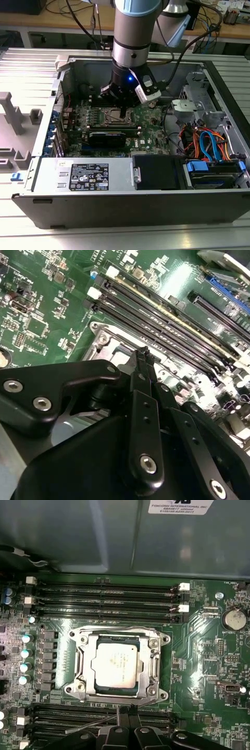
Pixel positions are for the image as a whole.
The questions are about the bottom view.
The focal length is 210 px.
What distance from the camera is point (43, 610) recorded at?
20.6 centimetres

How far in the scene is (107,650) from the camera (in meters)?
0.200

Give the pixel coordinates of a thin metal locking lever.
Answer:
(72, 730)

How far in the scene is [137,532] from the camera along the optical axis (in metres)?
0.134

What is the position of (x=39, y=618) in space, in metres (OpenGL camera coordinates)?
(-0.088, 0.007, -0.207)

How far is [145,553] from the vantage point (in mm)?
164

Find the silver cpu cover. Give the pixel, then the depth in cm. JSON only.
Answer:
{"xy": [82, 659], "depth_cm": 20.1}

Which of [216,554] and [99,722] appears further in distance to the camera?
[99,722]

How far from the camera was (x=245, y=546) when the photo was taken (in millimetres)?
149

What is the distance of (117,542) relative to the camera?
14.7cm

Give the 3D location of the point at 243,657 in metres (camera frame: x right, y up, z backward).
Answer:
(0.117, -0.032, -0.210)

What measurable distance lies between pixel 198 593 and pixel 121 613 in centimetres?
8.0

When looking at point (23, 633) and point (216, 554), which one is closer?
point (216, 554)

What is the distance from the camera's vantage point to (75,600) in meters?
0.210

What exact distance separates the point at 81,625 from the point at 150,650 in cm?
7.3

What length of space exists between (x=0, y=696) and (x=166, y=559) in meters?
0.209

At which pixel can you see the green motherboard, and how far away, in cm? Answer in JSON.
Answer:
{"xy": [206, 656], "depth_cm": 20.9}

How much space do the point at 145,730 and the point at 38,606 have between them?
15.4cm

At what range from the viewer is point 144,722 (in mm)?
198
